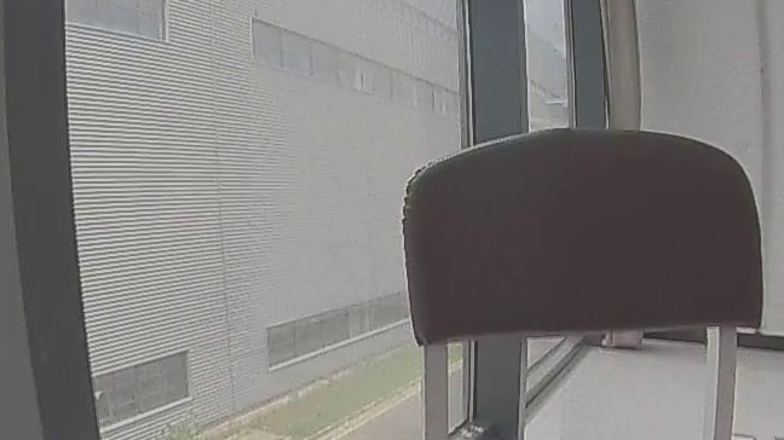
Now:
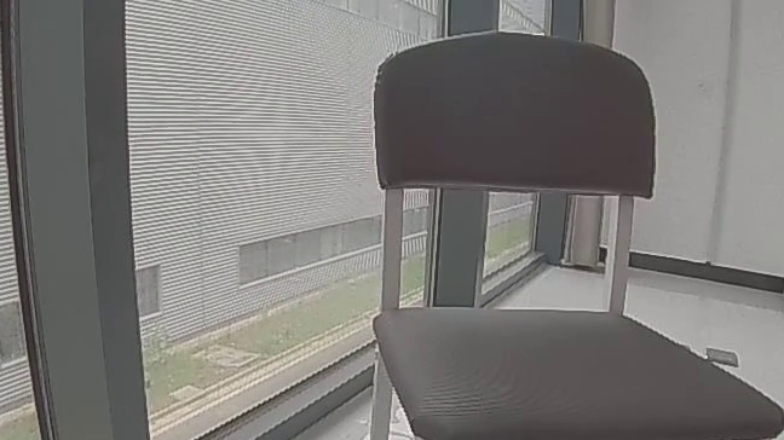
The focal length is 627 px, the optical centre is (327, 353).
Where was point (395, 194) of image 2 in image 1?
[438, 342]
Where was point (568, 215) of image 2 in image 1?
hidden
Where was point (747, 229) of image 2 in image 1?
out of view
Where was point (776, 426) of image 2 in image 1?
out of view
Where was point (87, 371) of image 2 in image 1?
out of view
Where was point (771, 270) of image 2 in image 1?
out of view
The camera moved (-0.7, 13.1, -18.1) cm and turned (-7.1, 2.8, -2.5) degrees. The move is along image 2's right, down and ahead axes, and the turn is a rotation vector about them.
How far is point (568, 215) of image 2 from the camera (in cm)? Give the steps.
Match in image 1: hidden, so can't triangulate
Estimated depth: about 312.3 cm
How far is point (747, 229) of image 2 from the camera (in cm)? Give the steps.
Match in image 1: out of view, so can't triangulate
Estimated depth: about 292.4 cm
